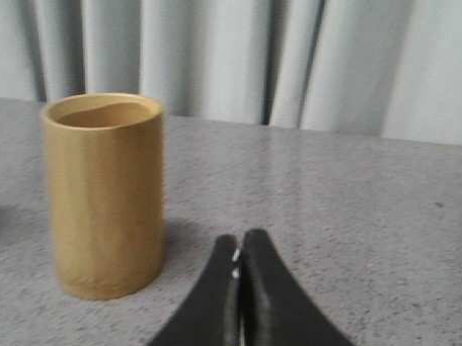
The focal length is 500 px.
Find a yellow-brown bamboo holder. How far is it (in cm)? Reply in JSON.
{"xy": [103, 138], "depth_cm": 30.9}
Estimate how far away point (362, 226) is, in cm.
46.3
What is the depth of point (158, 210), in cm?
35.3
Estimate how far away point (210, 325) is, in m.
0.075
